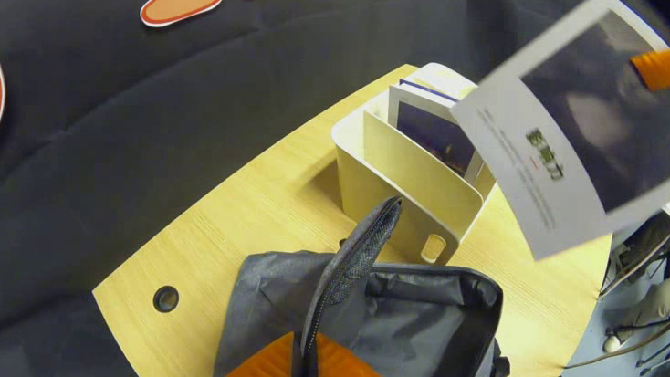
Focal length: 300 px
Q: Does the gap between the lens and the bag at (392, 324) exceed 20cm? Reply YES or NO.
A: YES.
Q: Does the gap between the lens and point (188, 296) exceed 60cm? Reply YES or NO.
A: NO.
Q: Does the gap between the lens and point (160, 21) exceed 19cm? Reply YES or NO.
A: YES.
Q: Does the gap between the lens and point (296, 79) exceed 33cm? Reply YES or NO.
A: YES.
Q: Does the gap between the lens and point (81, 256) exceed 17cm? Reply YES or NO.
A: YES.
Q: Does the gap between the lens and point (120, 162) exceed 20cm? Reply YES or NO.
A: YES.
